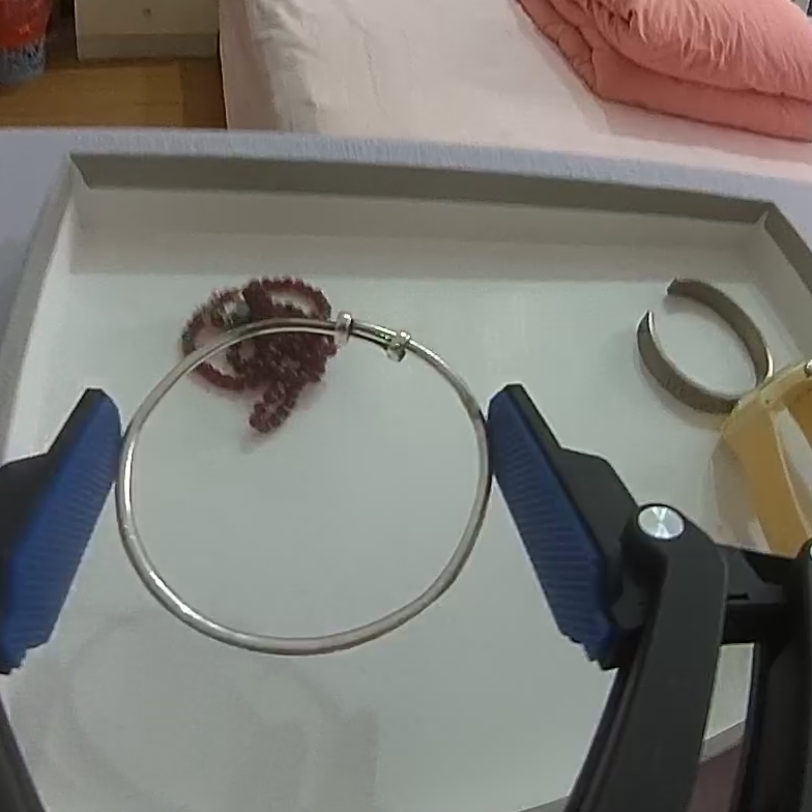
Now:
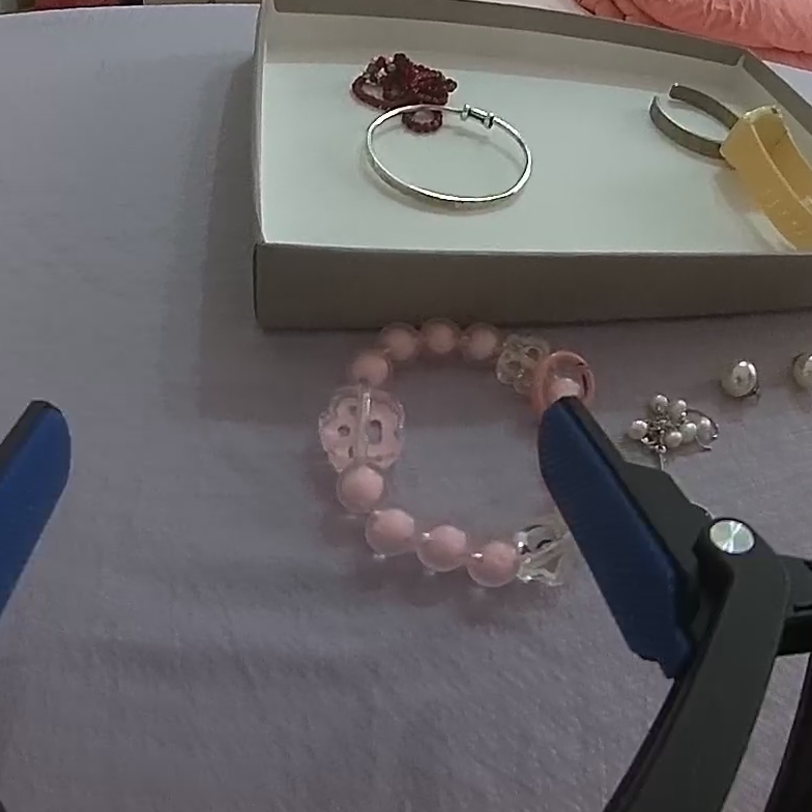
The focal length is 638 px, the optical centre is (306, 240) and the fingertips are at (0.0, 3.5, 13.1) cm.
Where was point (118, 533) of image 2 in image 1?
out of view
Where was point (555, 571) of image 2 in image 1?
out of view
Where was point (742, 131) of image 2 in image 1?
[761, 408]
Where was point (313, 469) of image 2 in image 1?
out of view
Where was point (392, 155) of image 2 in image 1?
[222, 507]
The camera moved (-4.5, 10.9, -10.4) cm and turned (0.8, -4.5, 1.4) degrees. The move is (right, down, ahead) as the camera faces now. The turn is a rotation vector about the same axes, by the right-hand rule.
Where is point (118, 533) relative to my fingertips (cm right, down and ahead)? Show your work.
Same point in image 1: out of view, so can't triangulate
Estimated depth ≈ 14.2 cm
Right of the camera ≈ -4.7 cm
Down from the camera ≈ 7.3 cm
Offset = (right, down, depth) - fingertips = (-4.7, 7.3, 14.2) - (0.0, 3.5, 13.1) = (-4.7, 3.8, 1.1) cm
Would closing now pinch that exact spot? no
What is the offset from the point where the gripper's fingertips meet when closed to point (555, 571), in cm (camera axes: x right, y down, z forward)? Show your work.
Same point in image 1: out of view, so can't triangulate
Estimated depth ≈ 13.8 cm
Right of the camera ≈ 6.4 cm
Down from the camera ≈ 8.5 cm
Offset = (right, down, depth) - fingertips = (6.4, 8.5, 13.8) - (0.0, 3.5, 13.1) = (6.4, 5.0, 0.7) cm
Would closing now pinch that exact spot? no
